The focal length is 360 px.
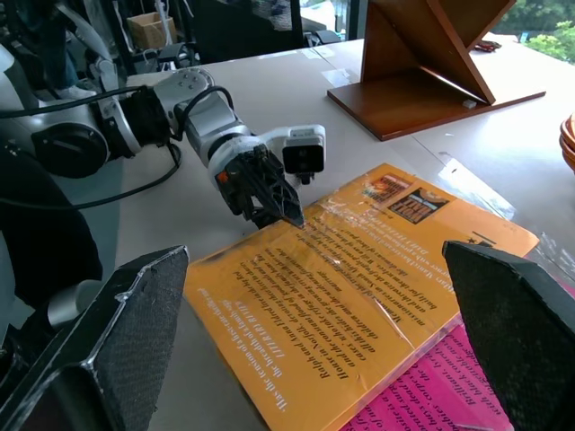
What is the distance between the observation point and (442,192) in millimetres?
281

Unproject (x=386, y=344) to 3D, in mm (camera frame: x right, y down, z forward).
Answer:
(55, 68, 185)

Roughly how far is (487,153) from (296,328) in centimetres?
34.4

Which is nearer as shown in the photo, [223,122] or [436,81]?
[223,122]

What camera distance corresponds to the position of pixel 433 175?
38.5 centimetres

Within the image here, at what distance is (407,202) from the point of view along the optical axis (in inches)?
10.98

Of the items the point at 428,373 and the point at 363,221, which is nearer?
the point at 428,373

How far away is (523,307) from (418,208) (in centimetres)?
21.3

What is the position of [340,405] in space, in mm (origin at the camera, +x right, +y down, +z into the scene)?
(27, 90, 166)

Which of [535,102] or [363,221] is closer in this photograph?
[363,221]

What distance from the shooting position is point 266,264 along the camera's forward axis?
248 millimetres

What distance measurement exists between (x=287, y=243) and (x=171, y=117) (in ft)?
0.58

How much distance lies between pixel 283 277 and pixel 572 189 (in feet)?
1.06

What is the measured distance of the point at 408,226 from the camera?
25.7cm

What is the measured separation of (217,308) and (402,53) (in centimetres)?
52.0

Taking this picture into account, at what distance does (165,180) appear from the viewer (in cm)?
40.4

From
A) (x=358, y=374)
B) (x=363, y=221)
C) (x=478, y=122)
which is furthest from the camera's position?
(x=478, y=122)

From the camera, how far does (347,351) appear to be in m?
0.19

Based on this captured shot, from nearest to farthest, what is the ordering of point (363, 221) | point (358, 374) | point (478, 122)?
point (358, 374) < point (363, 221) < point (478, 122)

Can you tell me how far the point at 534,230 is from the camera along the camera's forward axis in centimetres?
30.7

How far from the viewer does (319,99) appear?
0.55 m

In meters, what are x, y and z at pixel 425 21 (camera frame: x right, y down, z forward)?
(0.167, -0.228, 0.411)
